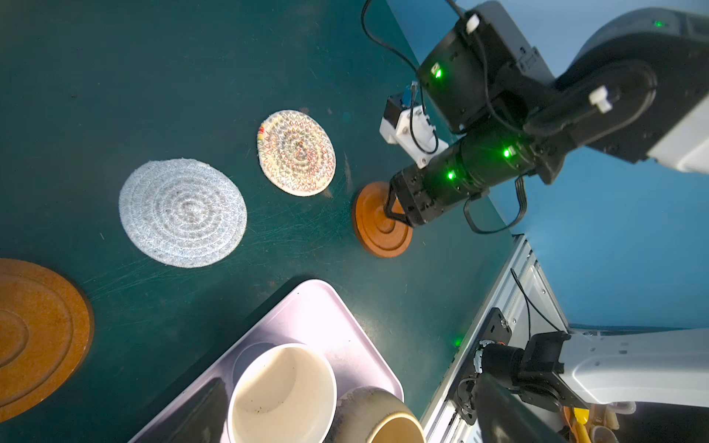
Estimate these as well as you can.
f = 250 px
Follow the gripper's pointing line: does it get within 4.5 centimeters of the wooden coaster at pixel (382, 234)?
No.
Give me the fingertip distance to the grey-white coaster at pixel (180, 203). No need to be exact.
24 centimeters.
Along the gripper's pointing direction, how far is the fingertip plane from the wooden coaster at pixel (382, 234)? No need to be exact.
26 centimeters.
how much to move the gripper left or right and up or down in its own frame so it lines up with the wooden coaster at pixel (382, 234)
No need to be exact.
Right 5 centimeters / down 7 centimeters.
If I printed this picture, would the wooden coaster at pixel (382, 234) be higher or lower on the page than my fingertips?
Higher.
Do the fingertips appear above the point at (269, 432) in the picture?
Yes.
